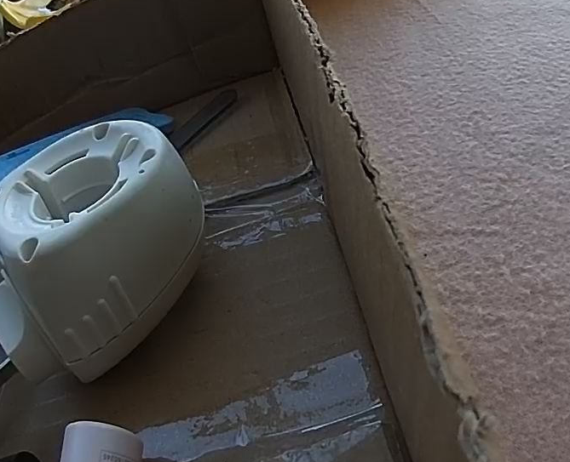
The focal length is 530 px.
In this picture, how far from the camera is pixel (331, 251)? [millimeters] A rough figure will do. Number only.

149

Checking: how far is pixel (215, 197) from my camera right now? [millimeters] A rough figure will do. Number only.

176

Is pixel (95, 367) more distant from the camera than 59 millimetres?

yep

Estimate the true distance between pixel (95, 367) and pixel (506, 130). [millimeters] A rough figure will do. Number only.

148

